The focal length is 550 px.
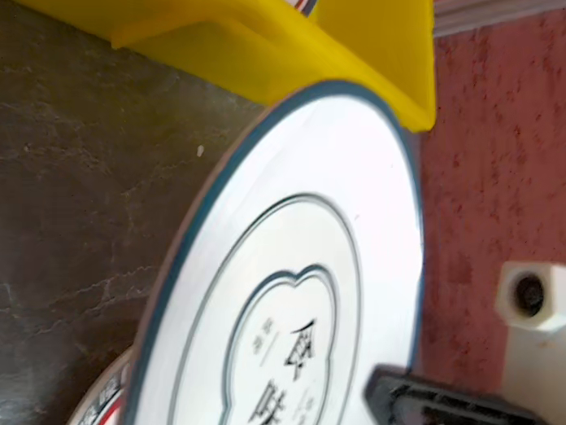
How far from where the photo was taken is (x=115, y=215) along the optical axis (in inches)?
10.86

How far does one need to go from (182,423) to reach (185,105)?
22.6cm

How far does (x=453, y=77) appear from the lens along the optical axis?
0.81m

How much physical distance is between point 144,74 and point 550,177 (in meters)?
0.60

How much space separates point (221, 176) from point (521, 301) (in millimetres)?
226

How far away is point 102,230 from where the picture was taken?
0.27 meters

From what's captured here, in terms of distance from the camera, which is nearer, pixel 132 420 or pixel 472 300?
pixel 132 420

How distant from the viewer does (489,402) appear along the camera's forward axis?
256 mm

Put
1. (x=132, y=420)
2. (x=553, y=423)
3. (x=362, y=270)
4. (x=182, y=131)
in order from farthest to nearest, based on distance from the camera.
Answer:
(x=182, y=131) → (x=553, y=423) → (x=362, y=270) → (x=132, y=420)

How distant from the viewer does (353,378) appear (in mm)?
231

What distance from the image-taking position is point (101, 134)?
26.8cm

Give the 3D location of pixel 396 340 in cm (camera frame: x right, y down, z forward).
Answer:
(4.8, 5.3, 25.1)

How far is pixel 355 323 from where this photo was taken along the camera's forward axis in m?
0.23

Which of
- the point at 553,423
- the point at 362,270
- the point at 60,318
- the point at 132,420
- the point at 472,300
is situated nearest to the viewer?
the point at 132,420

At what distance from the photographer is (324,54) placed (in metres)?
0.27

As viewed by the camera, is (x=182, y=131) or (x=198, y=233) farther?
(x=182, y=131)

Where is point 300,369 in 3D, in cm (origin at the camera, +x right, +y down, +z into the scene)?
(0.5, 5.0, 19.1)

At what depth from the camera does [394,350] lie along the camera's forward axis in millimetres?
251

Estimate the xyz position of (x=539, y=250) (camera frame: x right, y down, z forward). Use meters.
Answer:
(0.316, 0.043, 0.730)

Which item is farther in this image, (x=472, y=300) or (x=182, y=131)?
(x=472, y=300)

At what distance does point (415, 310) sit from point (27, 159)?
183 millimetres

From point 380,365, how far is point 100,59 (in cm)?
19.3

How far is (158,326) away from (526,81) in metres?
0.76
